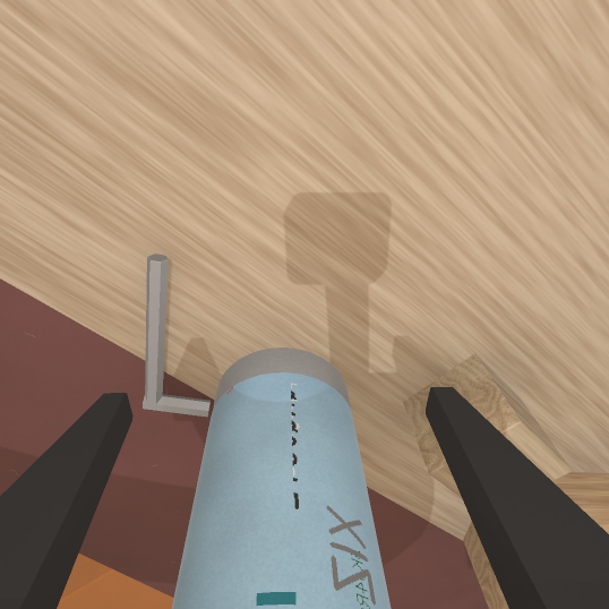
gripper cam: up or down to line up with the cube at pixel (495,410)?
A. down
B. up
Answer: A
Which way is the hex key from the gripper, left or right?
A. left
B. right
Answer: A
How far apart are the fingertips and pixel (70,220)?
A. 9.1 cm
B. 5.4 cm
Answer: A
Robot, how far are your fingertips from pixel (8,80)?
A. 16.9 cm
B. 11.3 cm
Answer: B
Is pixel (586,71) further left than the gripper is?
A. Yes
B. No
Answer: B
up or down, tool frame, gripper line to pixel (586,71), how far
A. up: 6.9 cm
B. down: 6.9 cm
Answer: A
If the end effector travels 2 cm straight along where it's pointed, does it stop short of the hex key?
A. Yes
B. No
Answer: A
